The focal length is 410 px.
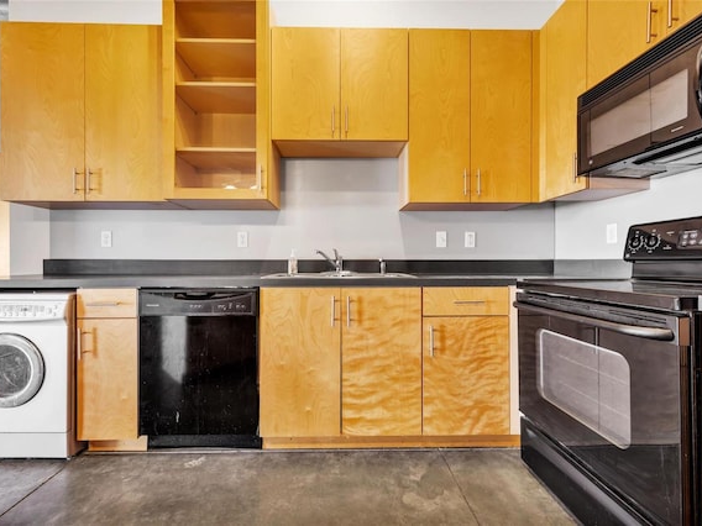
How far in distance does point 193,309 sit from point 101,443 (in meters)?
0.88

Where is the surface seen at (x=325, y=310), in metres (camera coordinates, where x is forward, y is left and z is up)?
(2.05, 0.13, -0.24)

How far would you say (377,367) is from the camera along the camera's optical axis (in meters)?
2.06

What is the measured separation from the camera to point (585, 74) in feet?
6.21

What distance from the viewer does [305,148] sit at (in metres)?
2.43

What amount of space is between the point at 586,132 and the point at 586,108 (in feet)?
0.36

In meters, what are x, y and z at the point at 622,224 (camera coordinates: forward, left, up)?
(2.08, -1.36, 0.20)

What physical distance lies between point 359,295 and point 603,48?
1.53 meters

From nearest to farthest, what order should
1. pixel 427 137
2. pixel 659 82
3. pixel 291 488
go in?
pixel 659 82, pixel 291 488, pixel 427 137

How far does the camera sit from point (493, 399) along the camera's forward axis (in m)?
2.08

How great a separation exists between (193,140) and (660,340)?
2.45m

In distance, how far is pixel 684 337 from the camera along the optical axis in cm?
107

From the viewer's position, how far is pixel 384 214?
2.65m

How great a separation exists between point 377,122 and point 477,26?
1076mm

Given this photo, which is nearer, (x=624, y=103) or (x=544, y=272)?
(x=624, y=103)

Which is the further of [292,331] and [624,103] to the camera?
[292,331]

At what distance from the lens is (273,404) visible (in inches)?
80.3

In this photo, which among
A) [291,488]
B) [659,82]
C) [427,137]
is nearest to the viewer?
[659,82]

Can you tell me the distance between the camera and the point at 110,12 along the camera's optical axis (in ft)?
8.33

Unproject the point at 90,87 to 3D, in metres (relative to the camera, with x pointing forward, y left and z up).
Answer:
(2.21, 1.44, 0.98)

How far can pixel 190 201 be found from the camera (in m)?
2.29

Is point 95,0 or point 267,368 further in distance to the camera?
point 95,0

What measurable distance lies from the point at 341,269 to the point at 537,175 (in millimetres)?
1258
